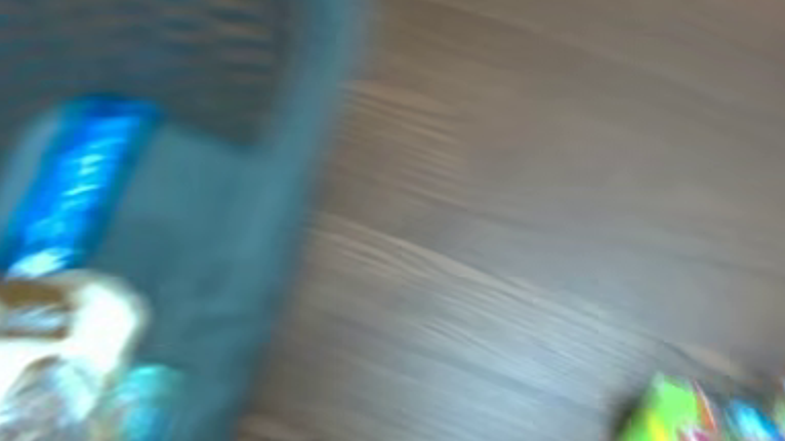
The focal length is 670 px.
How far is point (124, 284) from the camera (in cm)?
48.4
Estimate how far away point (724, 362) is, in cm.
50.6
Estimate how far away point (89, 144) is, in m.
0.477
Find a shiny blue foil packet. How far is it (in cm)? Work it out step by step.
Position in the image: (107, 122)
Edges: (29, 275), (120, 96)
Span in the image = √((120 − 29)² + (275 − 96)²) = 201 px
Physical span ≈ 14.3 cm
Distance from the camera = focal length × physical span ÷ span in the image = 670 × 14.3 ÷ 201 = 47.7 cm
